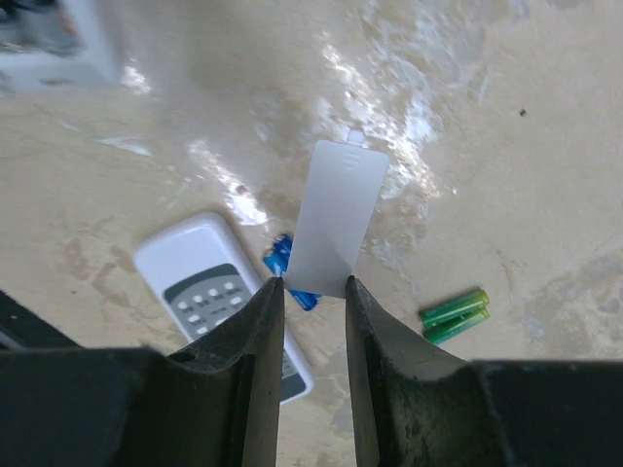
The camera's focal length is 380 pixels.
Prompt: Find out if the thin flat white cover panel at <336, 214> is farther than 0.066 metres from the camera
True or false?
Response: True.

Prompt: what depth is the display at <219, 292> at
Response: 21.1 centimetres.

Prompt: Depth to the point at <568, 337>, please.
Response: 26.4 centimetres.

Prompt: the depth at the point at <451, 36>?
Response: 18.5 centimetres.

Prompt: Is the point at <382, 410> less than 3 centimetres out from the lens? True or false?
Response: False.

